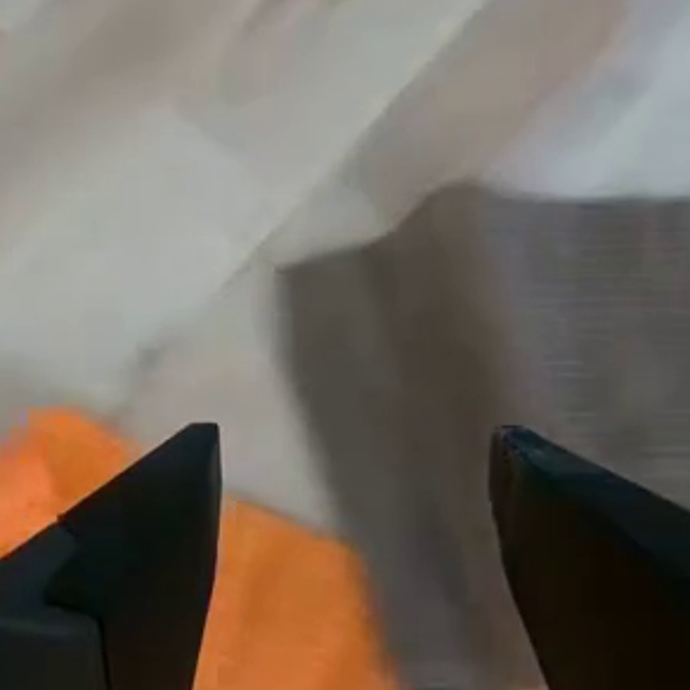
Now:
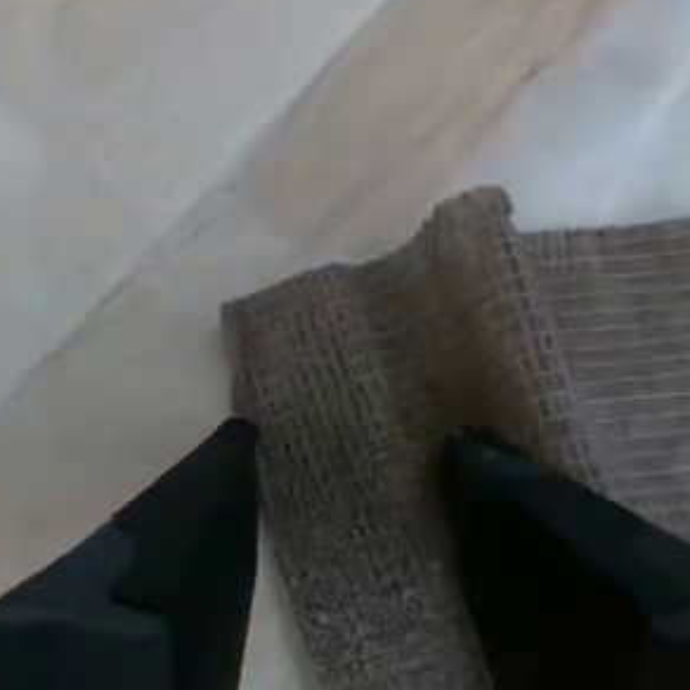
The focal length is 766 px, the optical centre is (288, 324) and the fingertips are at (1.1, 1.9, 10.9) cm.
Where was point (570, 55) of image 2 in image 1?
[581, 76]
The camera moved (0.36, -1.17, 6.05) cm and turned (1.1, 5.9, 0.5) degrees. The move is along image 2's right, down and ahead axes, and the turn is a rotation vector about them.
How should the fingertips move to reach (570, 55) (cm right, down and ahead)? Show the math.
In image 1: (581, 76)
Lens distortion: small
Without the rotation = (581, 76) rotated by (-1.1, -5.9, -0.5) degrees = (490, 98)
Shift in x = 490 - 570 = -80 px
Pixels from centre = 490 - 288 = 202 px
Depth = (focal length * move right - pixels from centre * move ahead) / shift = (766 * 0.36 - 202 * 6.05) / (-80) = (275.76 - 1222.1) / (-80) = -946.34 / (-80) = 11.8 cm
Right of the camera = (x - centre x) * depth / focal length = (570 - 288) * 11.8 / 766 = 4.3 cm
Down from the camera = (y - centre y) * depth / focal length = (55 - 324) * 11.8 / 766 = -4.1 cm
Offset = (right, down, depth) - fingertips = (4.3, -4.1, 11.8) - (1.1, 1.9, 10.9) = (3.2, -6.0, 0.9) cm
Would closing now pinch that exact spot? no
